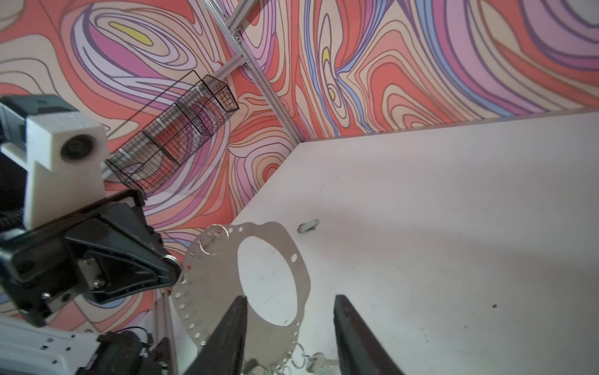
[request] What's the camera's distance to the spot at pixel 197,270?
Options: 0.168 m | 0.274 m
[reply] 0.168 m
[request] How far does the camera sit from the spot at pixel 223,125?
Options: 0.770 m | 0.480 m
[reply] 0.770 m
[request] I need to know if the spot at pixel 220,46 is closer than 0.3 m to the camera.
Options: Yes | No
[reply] No
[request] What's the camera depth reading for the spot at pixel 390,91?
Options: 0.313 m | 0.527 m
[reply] 0.527 m
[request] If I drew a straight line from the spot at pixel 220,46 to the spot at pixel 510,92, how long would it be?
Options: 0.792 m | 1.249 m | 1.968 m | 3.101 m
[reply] 0.792 m
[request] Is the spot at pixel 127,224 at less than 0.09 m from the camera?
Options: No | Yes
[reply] No
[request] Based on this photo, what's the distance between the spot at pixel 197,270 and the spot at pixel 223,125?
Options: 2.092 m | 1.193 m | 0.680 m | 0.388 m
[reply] 0.680 m
